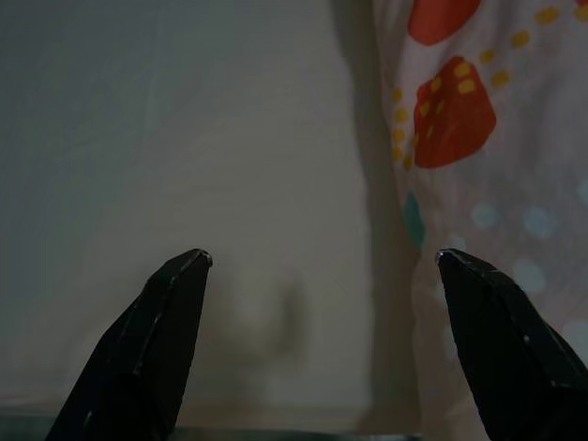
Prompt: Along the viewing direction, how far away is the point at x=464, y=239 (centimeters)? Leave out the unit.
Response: 18.8

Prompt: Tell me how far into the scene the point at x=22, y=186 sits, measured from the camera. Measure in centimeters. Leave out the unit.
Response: 37.5

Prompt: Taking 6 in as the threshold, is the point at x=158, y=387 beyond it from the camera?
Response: no

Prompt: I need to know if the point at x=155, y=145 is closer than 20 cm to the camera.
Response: no

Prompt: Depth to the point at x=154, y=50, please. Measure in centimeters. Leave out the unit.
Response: 43.3

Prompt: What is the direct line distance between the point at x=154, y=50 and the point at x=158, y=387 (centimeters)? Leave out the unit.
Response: 44.4

